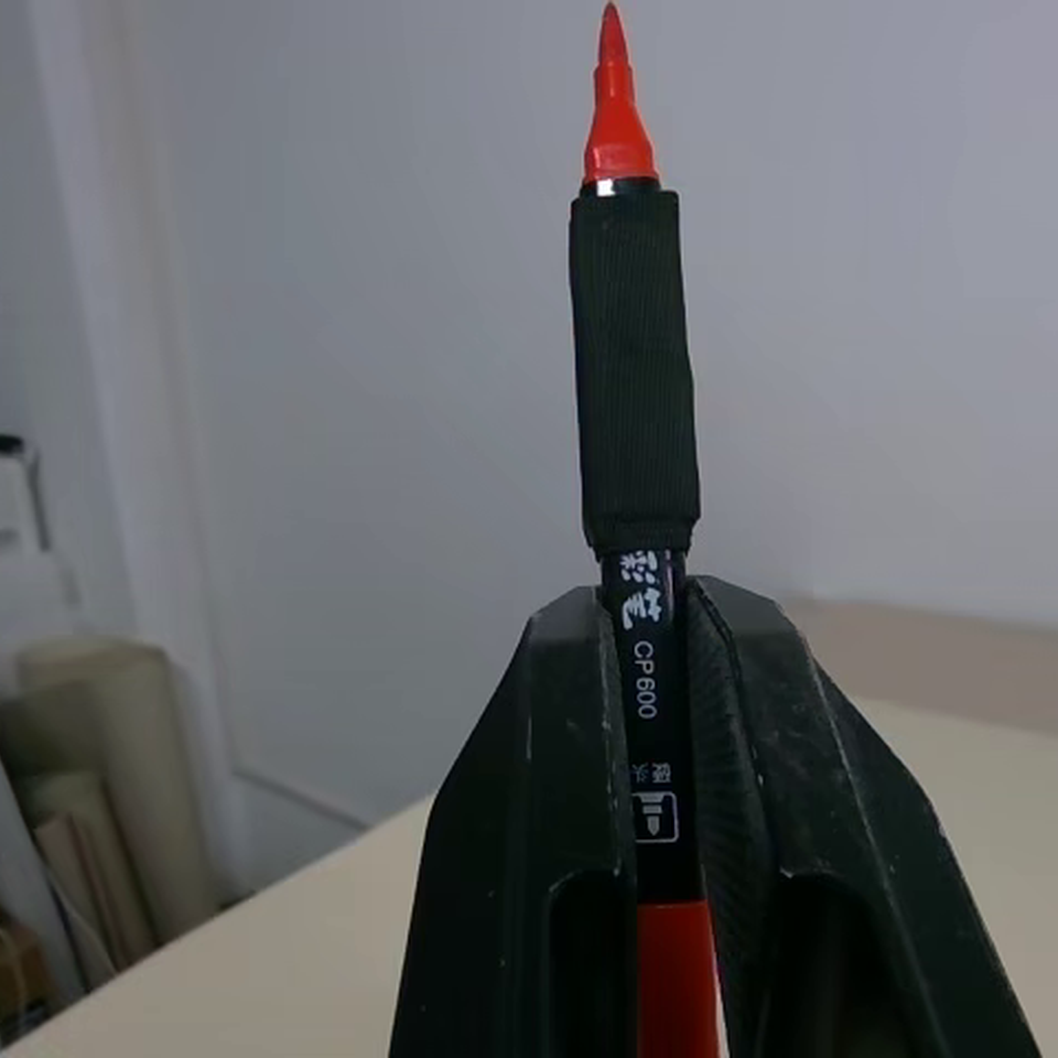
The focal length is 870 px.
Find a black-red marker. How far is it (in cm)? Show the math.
Position in the image: (633, 373)
Endpoints: (587, 535), (691, 529)
Span in the image = sqrt((691 - 587)^2 + (535 - 529)^2) = 104 px
Real span ≈ 1.1 cm
Distance from the camera = focal length * real span / span in the image = 870 * 1.1 / 104 = 9.2 cm
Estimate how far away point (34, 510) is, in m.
1.318
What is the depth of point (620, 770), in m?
0.066
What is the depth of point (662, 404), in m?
0.097
